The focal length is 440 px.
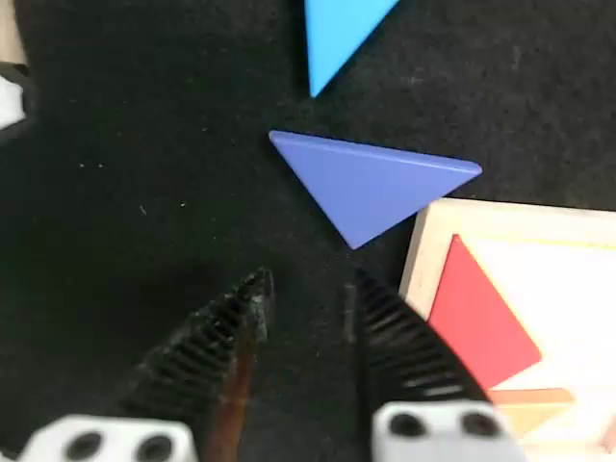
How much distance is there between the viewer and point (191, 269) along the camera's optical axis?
155 millimetres

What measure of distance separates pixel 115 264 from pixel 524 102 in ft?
0.48

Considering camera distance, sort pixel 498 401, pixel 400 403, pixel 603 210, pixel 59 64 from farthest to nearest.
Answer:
pixel 498 401
pixel 603 210
pixel 59 64
pixel 400 403

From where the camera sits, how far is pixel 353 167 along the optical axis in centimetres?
12.9

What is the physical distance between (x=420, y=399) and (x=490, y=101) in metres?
0.10

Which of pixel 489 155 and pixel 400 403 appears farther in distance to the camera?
pixel 489 155

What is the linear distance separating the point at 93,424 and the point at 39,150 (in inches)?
3.70

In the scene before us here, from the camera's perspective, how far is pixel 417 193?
13.3cm

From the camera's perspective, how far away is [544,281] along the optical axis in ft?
0.54

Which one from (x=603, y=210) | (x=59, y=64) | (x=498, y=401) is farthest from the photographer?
(x=498, y=401)

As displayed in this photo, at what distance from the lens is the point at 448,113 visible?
0.14 meters

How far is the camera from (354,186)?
132 mm

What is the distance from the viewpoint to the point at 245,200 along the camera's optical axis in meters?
0.15

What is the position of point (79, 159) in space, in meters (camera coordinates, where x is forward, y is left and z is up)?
(0.136, 0.069, 0.020)

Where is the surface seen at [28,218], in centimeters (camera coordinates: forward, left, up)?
(14.4, 9.0, 0.2)

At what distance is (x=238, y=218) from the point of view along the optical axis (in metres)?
0.15

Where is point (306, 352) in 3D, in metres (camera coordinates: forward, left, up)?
(0.174, -0.002, -0.051)

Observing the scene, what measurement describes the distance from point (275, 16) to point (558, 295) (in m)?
0.14

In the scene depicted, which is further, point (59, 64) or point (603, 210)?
point (603, 210)

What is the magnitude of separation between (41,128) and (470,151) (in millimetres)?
134

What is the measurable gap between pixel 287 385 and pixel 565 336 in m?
0.12

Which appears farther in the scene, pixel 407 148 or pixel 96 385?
pixel 96 385

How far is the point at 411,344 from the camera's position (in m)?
0.10
